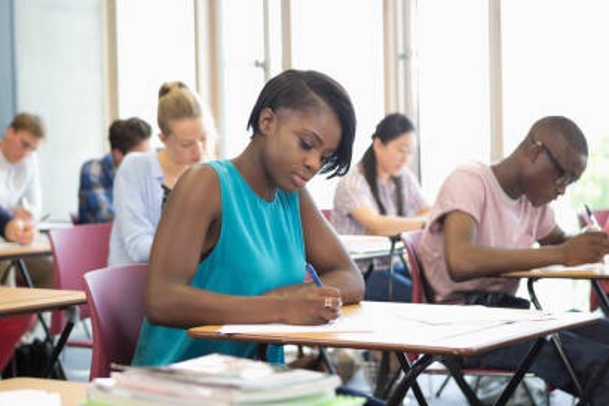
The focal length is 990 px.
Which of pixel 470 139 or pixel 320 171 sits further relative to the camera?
pixel 470 139

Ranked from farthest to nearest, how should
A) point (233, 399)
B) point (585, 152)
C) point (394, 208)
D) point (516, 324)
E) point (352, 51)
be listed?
point (352, 51) > point (394, 208) > point (585, 152) > point (516, 324) > point (233, 399)

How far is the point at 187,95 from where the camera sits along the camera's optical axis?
13.4 ft

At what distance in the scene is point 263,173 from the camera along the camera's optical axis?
232 cm

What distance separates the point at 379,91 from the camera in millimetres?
6667

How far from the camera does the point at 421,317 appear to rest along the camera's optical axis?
2.10 m

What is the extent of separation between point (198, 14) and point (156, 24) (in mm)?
588

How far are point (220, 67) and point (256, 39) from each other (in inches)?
15.3

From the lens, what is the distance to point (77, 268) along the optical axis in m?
3.84

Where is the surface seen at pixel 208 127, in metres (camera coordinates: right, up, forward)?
(-0.40, 0.32, 4.18)

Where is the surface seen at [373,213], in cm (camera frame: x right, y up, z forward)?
(37, -5, 527)

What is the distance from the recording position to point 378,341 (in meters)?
1.76

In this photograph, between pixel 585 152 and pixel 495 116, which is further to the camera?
pixel 495 116

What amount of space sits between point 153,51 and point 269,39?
1.26 metres

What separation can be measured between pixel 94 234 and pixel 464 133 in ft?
9.94

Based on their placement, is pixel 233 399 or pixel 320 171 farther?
pixel 320 171

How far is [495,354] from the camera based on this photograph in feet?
9.48

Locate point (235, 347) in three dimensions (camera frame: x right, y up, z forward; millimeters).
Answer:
(-151, -315, 2187)

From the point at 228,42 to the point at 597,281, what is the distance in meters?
4.76

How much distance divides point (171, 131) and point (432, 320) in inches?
88.4

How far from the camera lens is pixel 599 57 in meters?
5.68

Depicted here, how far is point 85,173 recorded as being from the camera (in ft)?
19.2

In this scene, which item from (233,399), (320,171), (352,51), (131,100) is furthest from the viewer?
(131,100)
